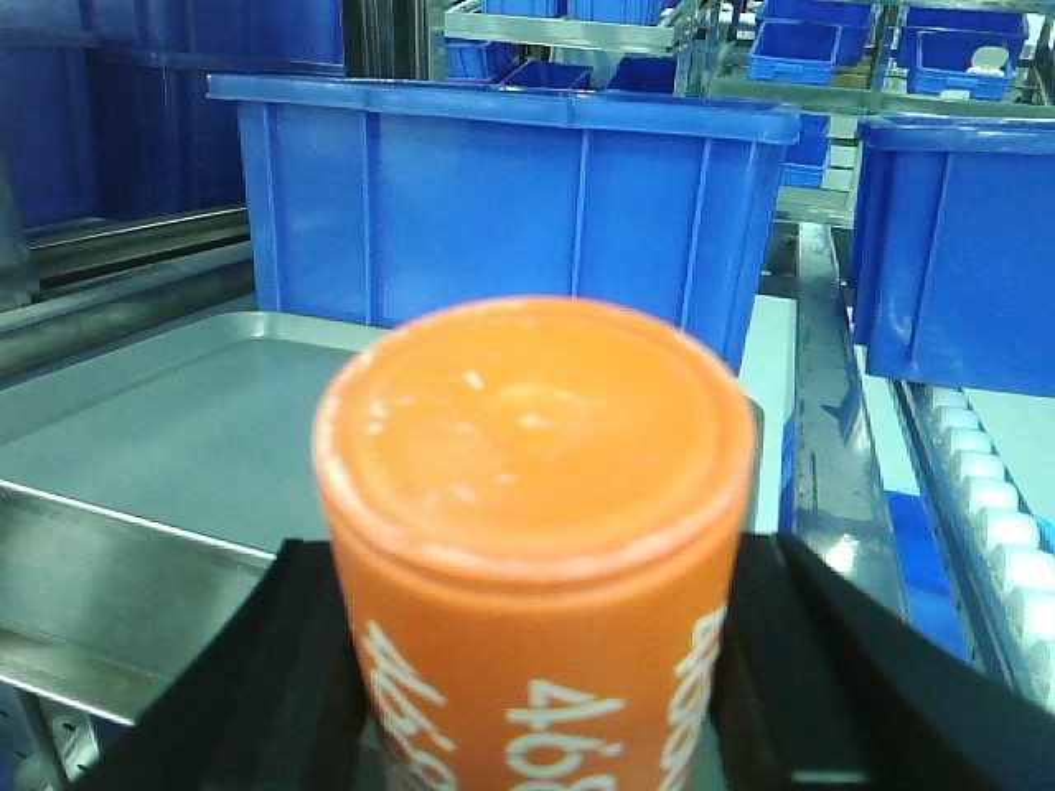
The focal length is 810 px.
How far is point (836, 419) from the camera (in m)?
0.442
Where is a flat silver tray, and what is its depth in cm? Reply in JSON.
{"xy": [149, 411], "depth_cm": 43.1}
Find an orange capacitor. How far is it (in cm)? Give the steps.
Location: (538, 496)
Endpoints: (332, 543), (737, 543)
Size in pixels = 737 - 332 = 405 px
Real size ≈ 4.0 cm
Depth = focal length * real size / size in pixels = 810 * 4.0 / 405 = 8.0 cm
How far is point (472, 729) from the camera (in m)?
0.082
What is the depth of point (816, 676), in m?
0.085
